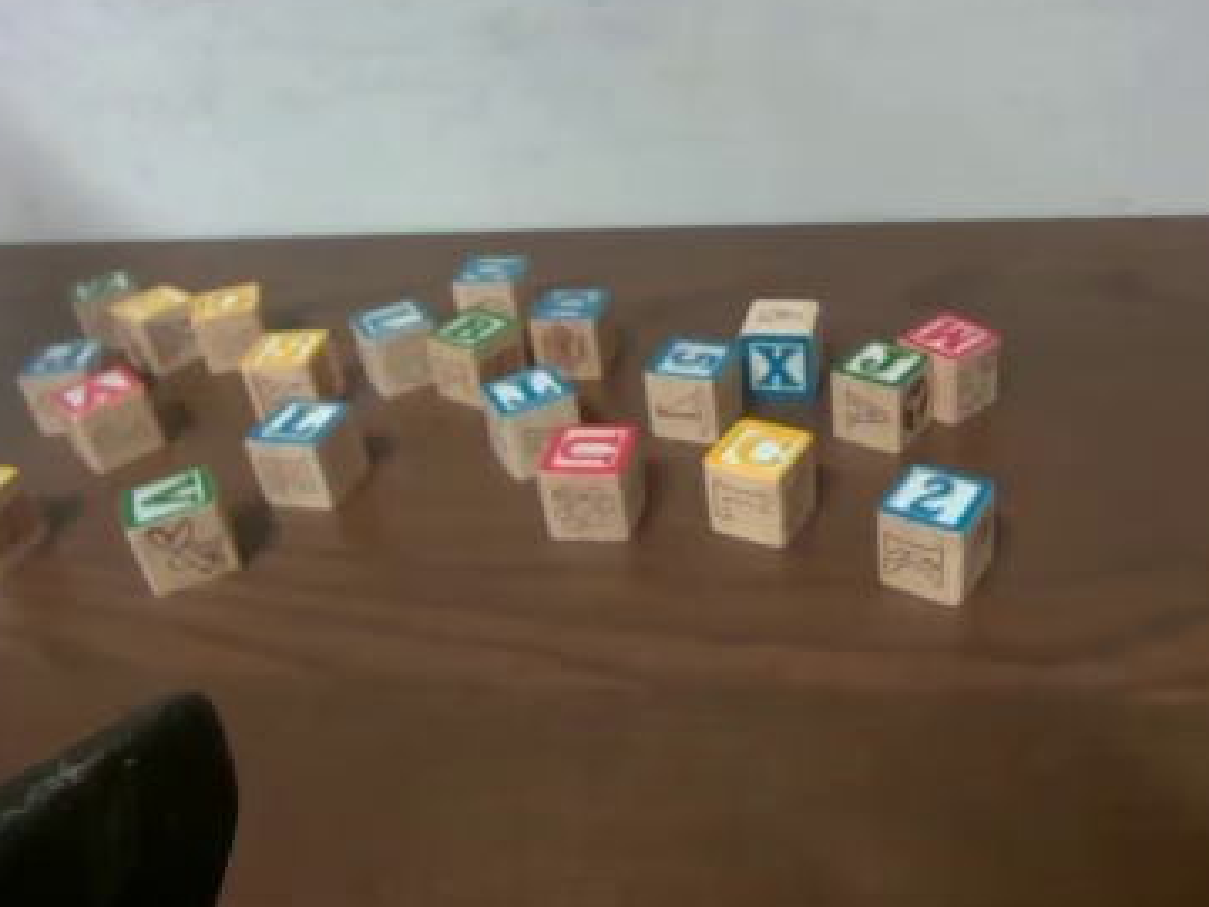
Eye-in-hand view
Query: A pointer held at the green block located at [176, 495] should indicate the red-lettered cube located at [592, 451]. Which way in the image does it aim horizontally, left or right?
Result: right
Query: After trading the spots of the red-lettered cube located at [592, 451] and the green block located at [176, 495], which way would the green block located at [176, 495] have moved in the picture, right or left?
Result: right
